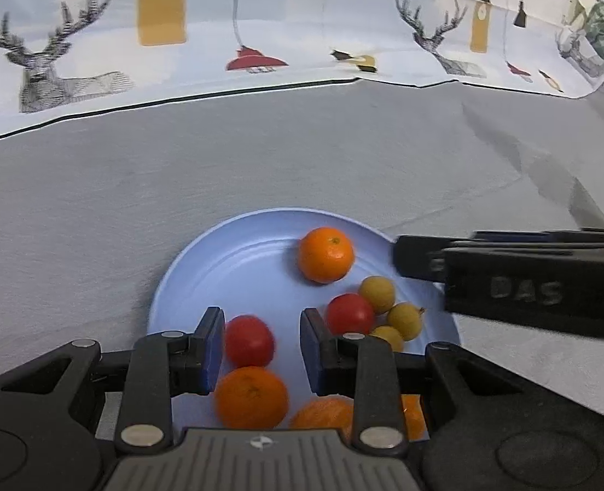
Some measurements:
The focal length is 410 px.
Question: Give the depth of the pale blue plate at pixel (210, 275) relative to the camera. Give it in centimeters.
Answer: 26.6 centimeters

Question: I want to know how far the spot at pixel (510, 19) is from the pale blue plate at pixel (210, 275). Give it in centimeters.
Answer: 88.2 centimeters

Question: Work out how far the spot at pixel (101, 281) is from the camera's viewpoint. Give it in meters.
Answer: 0.252 meters

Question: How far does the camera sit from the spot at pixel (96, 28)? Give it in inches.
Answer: 15.5 inches

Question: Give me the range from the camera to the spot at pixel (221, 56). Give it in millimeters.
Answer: 458 millimeters

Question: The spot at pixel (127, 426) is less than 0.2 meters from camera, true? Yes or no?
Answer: yes

